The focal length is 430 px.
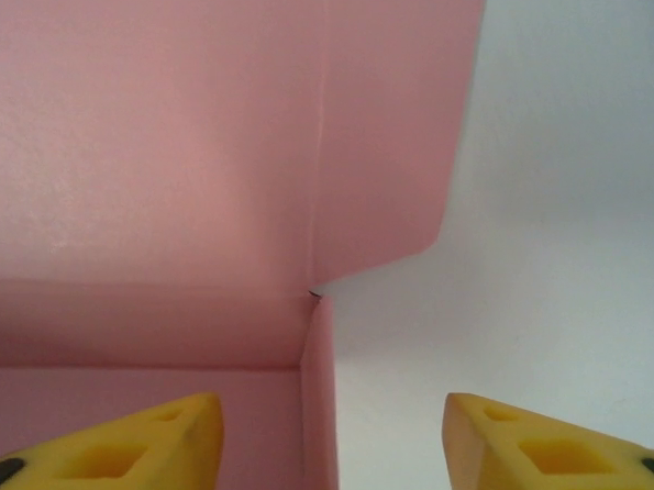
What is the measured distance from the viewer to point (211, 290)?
0.415ft

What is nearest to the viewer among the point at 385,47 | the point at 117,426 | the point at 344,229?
the point at 117,426

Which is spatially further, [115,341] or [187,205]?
[115,341]

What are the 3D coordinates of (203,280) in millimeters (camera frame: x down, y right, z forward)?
(10, -36, 124)

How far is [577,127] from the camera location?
0.108 metres

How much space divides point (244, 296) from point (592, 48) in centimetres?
11.0

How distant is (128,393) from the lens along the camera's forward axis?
14.0 cm

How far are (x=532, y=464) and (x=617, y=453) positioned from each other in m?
0.015

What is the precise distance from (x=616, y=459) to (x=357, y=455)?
119 millimetres

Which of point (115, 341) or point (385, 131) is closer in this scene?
point (385, 131)

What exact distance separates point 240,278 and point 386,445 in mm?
93

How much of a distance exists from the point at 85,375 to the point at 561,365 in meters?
0.162

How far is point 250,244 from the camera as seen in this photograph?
0.119 meters

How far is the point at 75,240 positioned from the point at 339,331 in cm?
8.0

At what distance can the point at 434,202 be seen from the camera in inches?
4.56

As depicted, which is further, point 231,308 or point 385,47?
point 231,308

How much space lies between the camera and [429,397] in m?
0.154

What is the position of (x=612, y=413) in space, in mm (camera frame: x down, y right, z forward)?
(66, 112, 165)

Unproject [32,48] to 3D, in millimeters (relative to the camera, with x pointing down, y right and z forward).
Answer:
(-42, -63, 92)

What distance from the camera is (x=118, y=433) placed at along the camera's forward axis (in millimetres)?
72

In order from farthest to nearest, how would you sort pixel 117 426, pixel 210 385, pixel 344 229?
1. pixel 210 385
2. pixel 344 229
3. pixel 117 426

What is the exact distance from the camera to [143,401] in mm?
140

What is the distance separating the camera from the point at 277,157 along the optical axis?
107mm
